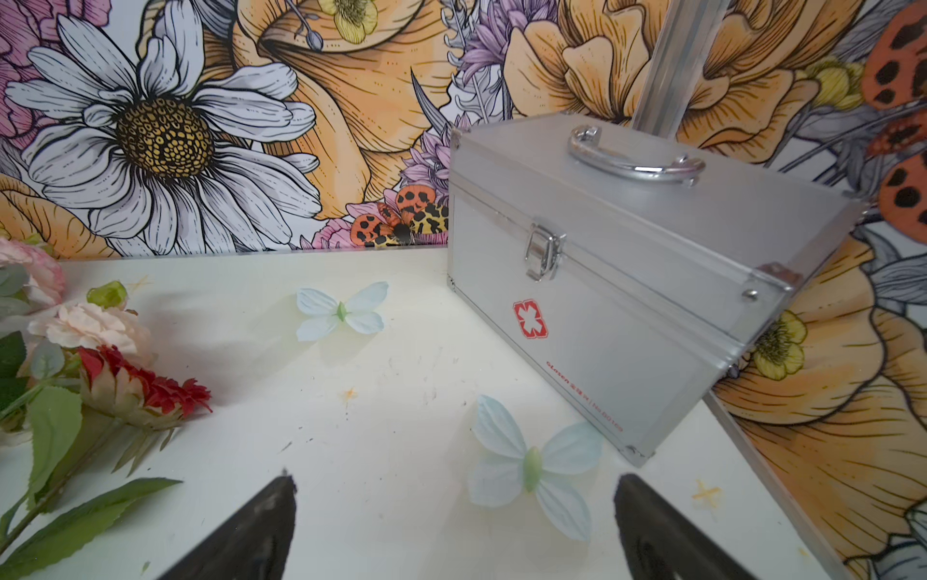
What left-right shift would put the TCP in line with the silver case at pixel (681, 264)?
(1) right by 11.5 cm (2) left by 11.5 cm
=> (1)
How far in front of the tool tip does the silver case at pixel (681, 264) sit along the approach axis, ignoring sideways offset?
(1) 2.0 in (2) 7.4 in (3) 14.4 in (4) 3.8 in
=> (4)
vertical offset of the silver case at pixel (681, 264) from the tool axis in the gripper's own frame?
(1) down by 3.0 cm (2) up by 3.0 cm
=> (2)
